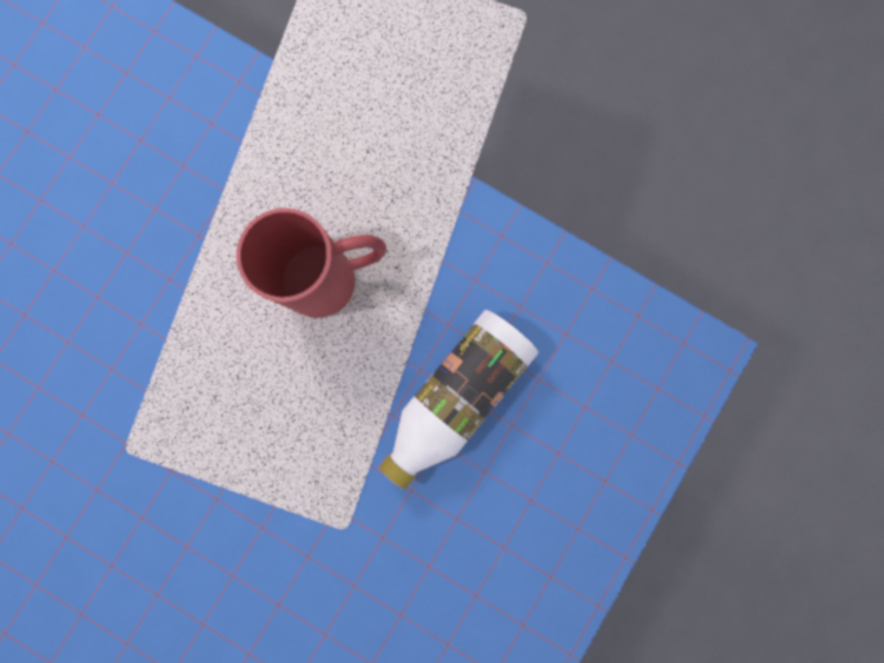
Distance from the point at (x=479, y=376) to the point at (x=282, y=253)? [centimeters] About 20.0 cm.
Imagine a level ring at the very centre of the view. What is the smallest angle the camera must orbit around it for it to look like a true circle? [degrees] About 5 deg.
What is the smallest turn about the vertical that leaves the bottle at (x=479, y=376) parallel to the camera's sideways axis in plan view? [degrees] About 51 deg.
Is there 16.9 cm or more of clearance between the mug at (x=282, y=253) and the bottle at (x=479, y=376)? No.
